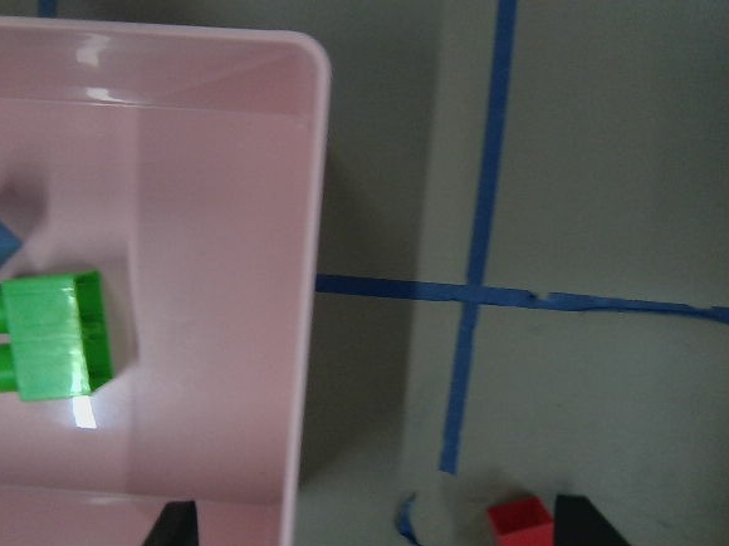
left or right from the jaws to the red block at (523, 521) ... Right.
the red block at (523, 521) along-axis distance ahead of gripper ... 15.3 cm.
